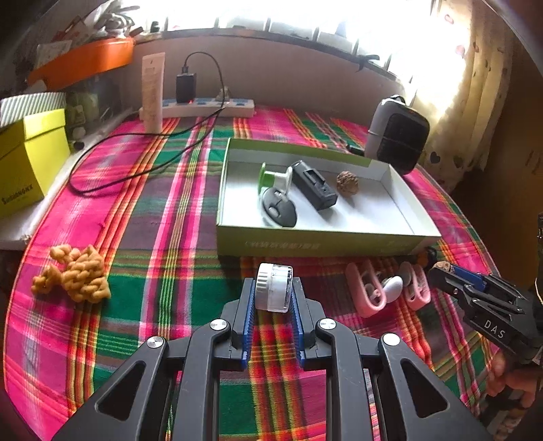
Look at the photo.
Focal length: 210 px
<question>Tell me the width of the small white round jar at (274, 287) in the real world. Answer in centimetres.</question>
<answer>1.9 cm</answer>
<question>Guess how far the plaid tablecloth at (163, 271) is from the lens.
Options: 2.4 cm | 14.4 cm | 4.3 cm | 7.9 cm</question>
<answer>14.4 cm</answer>
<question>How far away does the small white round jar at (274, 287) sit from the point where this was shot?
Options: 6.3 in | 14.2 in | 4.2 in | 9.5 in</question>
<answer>4.2 in</answer>
